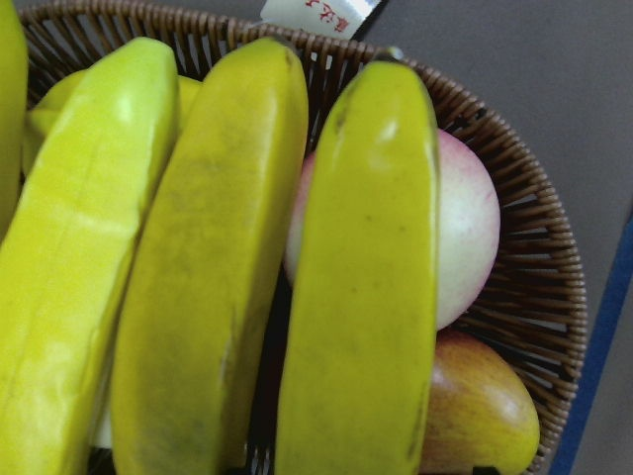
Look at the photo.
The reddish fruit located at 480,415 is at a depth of 16 cm.
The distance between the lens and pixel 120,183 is 12 cm.
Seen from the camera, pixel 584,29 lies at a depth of 21 cm.
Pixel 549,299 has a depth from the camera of 19 cm.
